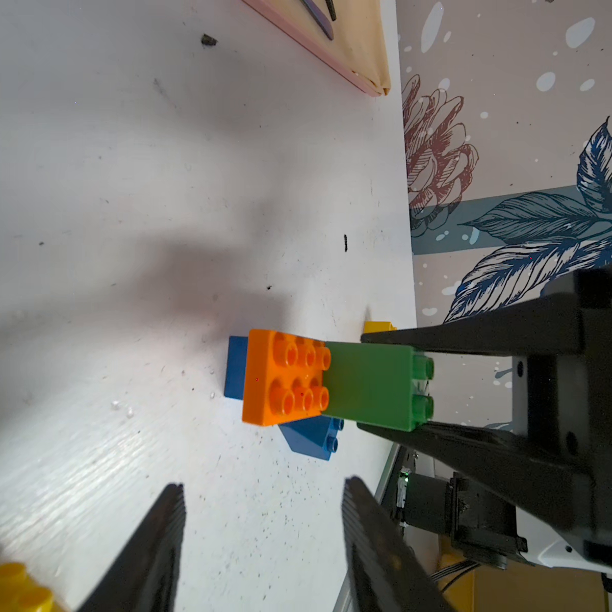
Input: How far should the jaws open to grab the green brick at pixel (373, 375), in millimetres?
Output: It's about 38 millimetres across.
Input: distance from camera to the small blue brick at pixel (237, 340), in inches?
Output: It's 7.6 inches away.
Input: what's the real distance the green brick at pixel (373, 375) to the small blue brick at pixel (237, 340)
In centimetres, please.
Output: Somewhere around 7.8 centimetres.
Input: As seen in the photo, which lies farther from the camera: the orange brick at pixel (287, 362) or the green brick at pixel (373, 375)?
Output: The green brick is deeper.
